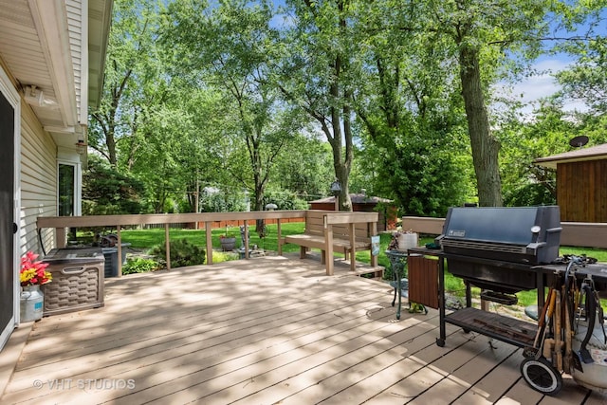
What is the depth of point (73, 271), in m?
3.236
